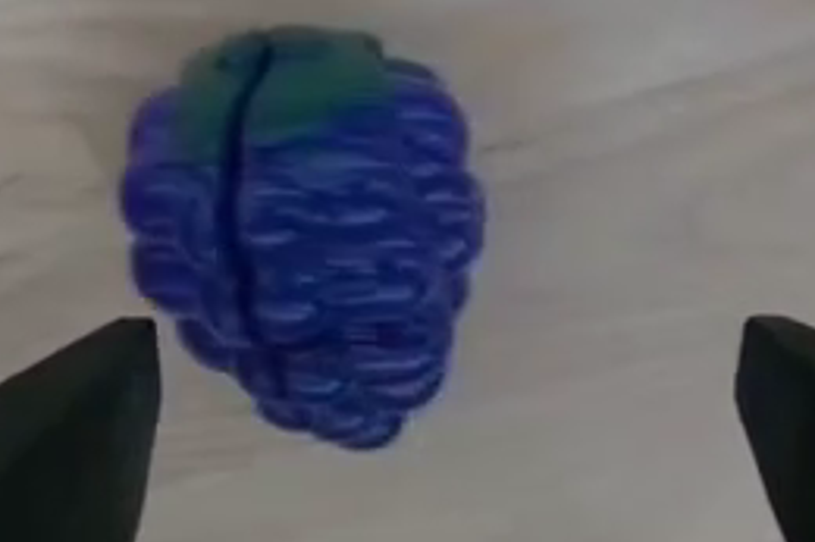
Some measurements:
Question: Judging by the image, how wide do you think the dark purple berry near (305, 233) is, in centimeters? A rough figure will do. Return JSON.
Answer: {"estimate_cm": 5}

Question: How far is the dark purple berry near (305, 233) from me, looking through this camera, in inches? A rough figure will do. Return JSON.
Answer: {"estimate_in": 5}

